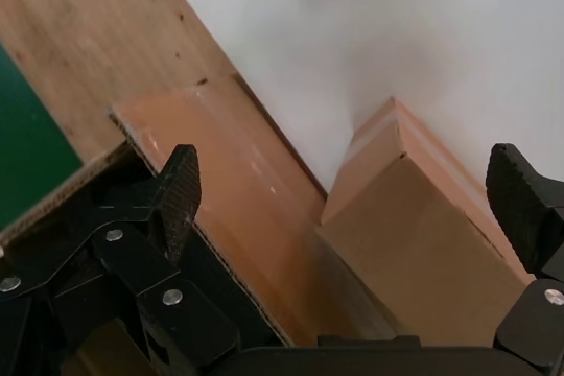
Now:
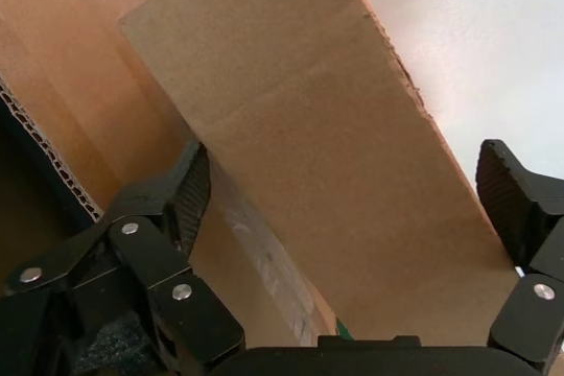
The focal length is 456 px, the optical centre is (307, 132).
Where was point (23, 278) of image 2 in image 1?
on the gripper
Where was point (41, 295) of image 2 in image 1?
on the gripper
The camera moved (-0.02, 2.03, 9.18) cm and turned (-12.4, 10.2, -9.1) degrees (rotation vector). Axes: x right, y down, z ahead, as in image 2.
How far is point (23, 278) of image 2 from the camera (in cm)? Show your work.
In image 1: it moves with the camera, so can't triangulate
Estimated depth ≈ 9.4 cm
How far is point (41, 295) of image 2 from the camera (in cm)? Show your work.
In image 1: it moves with the camera, so can't triangulate
Estimated depth ≈ 8.9 cm
